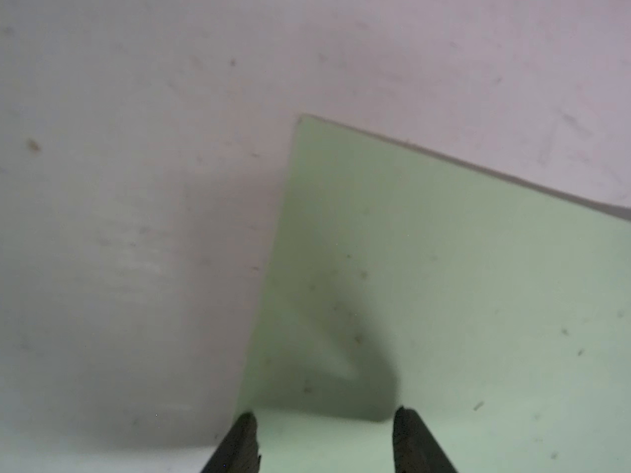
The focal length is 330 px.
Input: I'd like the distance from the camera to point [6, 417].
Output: 0.079 m
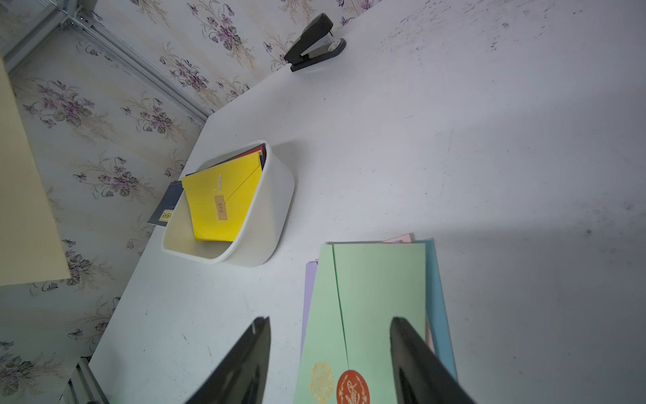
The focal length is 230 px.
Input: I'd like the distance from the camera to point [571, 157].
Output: 0.160 m
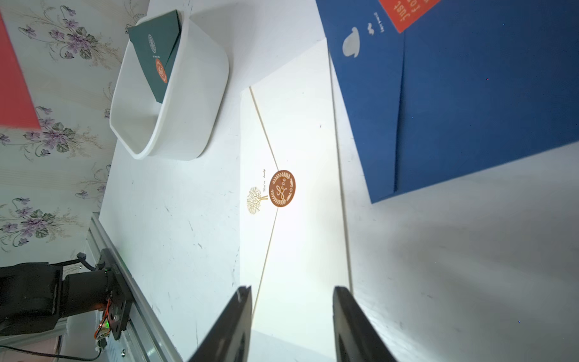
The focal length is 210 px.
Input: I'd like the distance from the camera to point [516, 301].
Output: 0.096 m
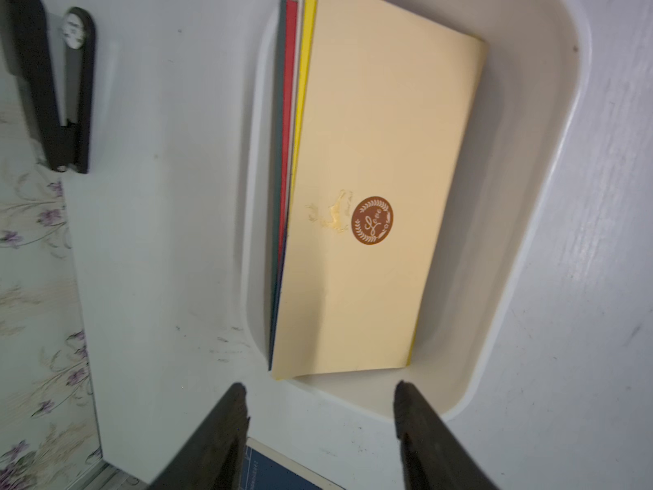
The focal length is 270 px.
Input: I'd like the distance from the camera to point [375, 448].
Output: 0.275 m
